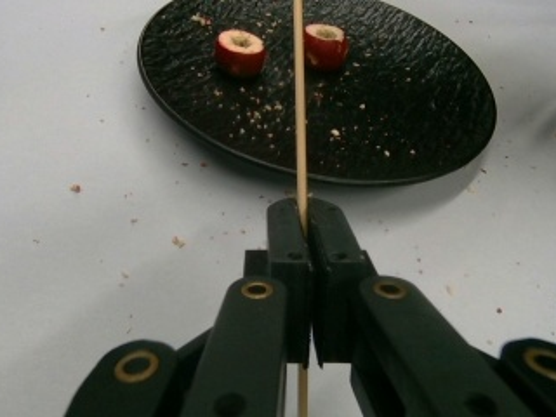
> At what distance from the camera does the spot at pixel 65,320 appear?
The camera is 0.129 meters from the spot at pixel 65,320.
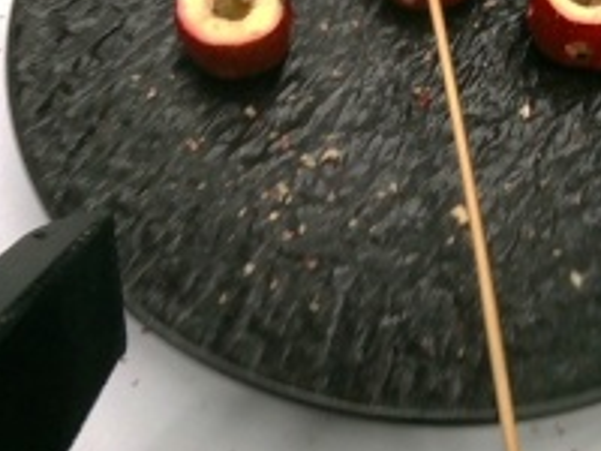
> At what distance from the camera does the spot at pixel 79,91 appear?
The camera is 0.162 meters from the spot at pixel 79,91.
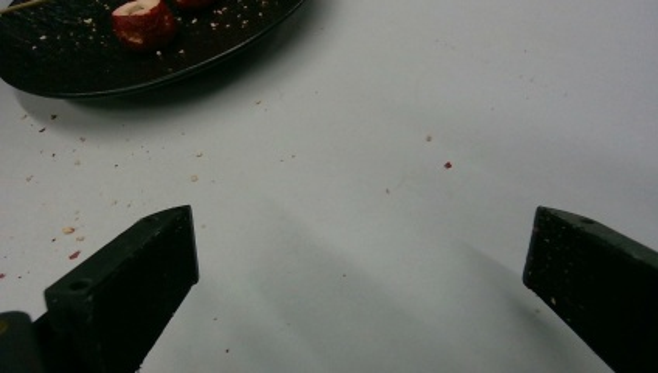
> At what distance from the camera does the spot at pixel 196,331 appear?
The camera is 0.112 meters from the spot at pixel 196,331.
